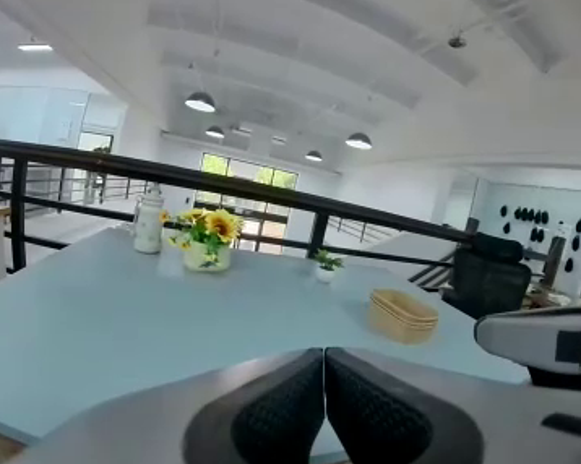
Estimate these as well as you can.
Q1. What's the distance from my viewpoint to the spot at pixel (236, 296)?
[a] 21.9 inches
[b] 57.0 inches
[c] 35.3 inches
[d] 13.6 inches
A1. a

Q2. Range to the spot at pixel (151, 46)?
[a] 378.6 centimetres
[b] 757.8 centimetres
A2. a

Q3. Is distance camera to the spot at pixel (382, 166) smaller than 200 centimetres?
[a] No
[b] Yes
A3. a

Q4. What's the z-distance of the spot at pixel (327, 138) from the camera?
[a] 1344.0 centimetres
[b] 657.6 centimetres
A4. b

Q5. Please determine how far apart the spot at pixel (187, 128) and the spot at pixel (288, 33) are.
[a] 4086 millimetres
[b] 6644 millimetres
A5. a

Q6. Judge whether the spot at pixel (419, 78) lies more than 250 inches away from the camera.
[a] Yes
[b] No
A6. b

